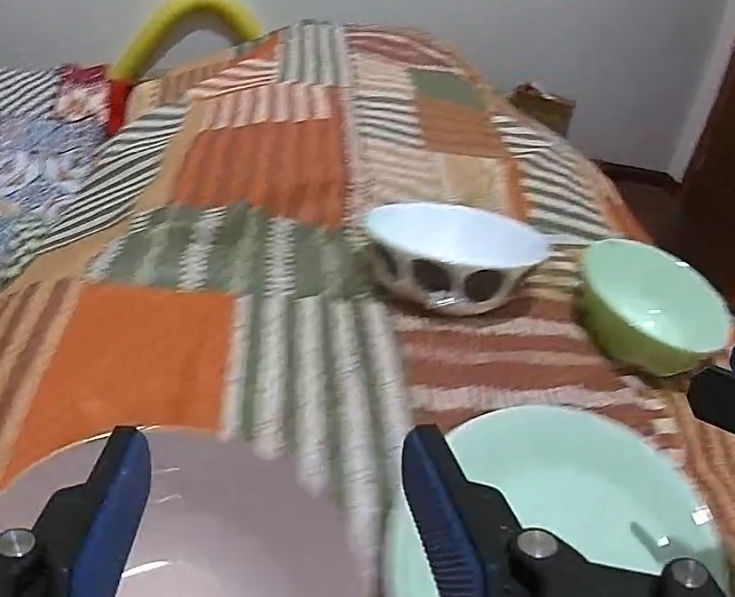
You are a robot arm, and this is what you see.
Who's closer to the camera, the spot at pixel (577, 357) or the spot at pixel (640, 322)?
1) the spot at pixel (577, 357)
2) the spot at pixel (640, 322)
Answer: 1
If I'm looking through this camera, how far away is the green bowl at (656, 304)?
1) 45 cm
2) 96 cm
Answer: 1
Estimate how far the mint plate at (580, 482) lies from the spot at pixel (568, 228) in the physical scene.
1) 38 cm
2) 9 cm
3) 23 cm
4) 14 cm
Answer: 1
I want to know how far the patchwork quilt at (261, 153) is from the camera.
1) 37 cm
2) 53 cm
3) 25 cm
Answer: 2
Would you say the spot at pixel (268, 19) or the mint plate at (580, 482) is farther from the camera?
1) the mint plate at (580, 482)
2) the spot at pixel (268, 19)
Answer: 2
